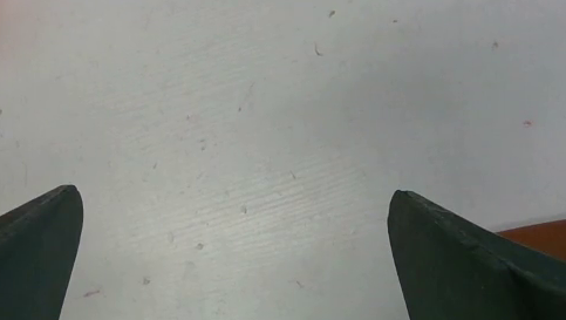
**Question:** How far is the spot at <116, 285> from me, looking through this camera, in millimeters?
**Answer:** Roughly 340 mm

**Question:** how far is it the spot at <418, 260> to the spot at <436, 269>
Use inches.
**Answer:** Roughly 0.4 in

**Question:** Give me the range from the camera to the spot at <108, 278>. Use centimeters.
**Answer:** Roughly 34.2 cm

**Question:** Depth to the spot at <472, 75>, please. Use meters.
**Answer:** Roughly 0.328 m

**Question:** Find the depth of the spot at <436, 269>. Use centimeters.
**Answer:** Roughly 11.8 cm

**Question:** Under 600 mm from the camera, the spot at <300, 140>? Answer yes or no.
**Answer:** Yes

